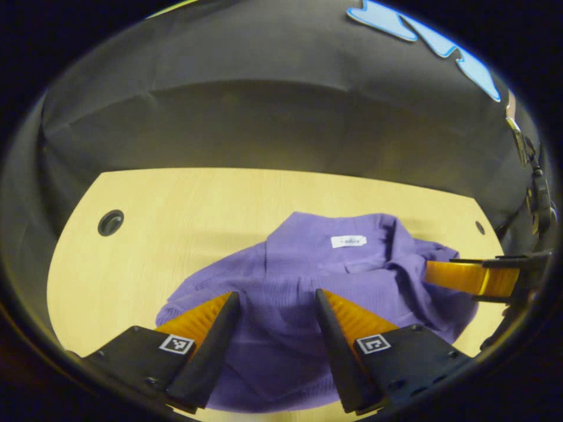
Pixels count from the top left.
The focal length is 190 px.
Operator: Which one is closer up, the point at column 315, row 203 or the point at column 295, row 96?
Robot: The nearer one is the point at column 295, row 96.
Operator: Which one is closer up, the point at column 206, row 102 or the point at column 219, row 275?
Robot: The nearer one is the point at column 219, row 275.
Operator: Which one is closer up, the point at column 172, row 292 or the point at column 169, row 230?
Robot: The nearer one is the point at column 172, row 292.
